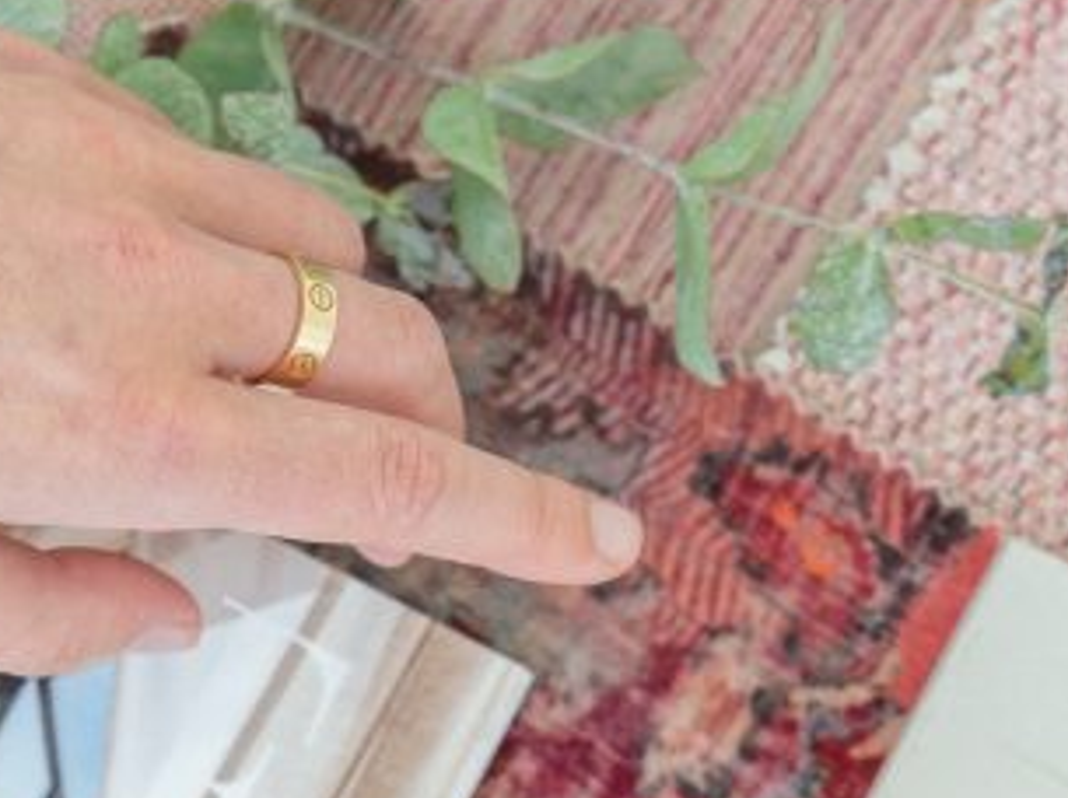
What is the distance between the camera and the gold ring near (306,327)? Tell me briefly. 48.1cm.
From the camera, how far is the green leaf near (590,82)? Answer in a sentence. It's roughly 53.5cm from the lens.
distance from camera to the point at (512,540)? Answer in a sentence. Its depth is about 49.6cm.
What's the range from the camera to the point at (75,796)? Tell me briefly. Looks like 54.7cm.
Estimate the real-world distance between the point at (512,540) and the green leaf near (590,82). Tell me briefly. approx 8.8cm
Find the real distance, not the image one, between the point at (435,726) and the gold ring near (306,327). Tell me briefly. Close to 9.9cm.
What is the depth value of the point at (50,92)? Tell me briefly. Approximately 47.7cm.
